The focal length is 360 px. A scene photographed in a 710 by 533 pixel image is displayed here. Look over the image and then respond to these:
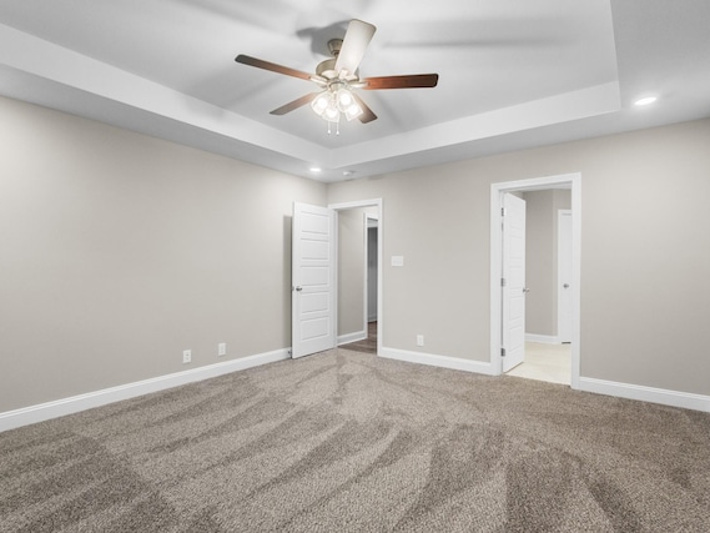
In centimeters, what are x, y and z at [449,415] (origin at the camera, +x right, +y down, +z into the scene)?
(80, 124, 303)

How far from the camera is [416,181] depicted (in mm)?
4770

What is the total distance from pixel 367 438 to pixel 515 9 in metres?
2.94

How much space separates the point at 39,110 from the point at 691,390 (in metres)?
5.98

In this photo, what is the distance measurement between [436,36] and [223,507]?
3.08 metres

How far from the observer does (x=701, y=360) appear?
309 cm

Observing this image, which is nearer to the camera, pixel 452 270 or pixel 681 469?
pixel 681 469

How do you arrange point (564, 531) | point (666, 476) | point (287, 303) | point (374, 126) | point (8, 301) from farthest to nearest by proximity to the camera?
point (287, 303)
point (374, 126)
point (8, 301)
point (666, 476)
point (564, 531)

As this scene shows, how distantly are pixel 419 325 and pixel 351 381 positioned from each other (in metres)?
1.28

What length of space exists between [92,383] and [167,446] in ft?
4.17

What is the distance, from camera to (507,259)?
14.0 feet

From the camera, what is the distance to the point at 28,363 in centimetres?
293

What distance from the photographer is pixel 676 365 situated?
10.4 feet

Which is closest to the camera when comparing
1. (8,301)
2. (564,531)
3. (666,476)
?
(564,531)

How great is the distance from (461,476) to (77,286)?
336 centimetres

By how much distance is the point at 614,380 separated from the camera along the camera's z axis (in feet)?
11.3

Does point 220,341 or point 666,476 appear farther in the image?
point 220,341

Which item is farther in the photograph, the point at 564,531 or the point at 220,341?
the point at 220,341

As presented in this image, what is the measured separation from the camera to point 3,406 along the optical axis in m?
2.81

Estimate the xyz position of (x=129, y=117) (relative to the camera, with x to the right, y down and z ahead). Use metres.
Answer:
(-1.97, -1.30, 3.22)

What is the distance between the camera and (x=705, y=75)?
241 cm

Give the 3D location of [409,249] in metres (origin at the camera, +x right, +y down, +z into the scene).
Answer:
(0.73, -0.23, 4.81)

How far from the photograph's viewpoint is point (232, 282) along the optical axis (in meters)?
4.37
